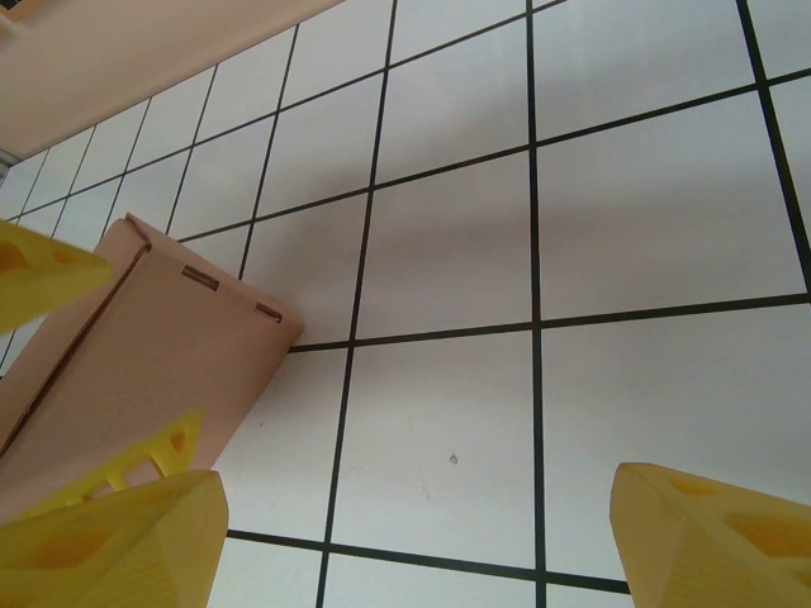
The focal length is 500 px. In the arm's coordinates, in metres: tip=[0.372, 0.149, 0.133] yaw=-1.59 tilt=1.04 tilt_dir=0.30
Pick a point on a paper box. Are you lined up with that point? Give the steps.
Paper box: at (140, 348)
Going straight down, the gripper lands at: (568, 534)
Gap right in the image ≈ -0.153 m
Gap up in the image ≈ 0.076 m
Image right, in the arm's axes = (cos(yaw), sin(yaw)) = (cos(-1.59), sin(-1.59)) = (-0.019, -1.000)
Image up, in the arm's axes = (-sin(yaw), cos(yaw)) = (1.000, -0.019)
Move = gap right × image right + gap up × image up = -0.153 × (-0.019, -1.000) + 0.076 × (1.000, -0.019) = (0.079, 0.152) m
Target = tip + move = (0.372, 0.149) + (0.079, 0.152) = (0.451, 0.301) m
Length of the move = √(0.079² + 0.152²) = 0.171 m
Lined up (within 0.02 m)? 0.171 ≥ 0.02, so no
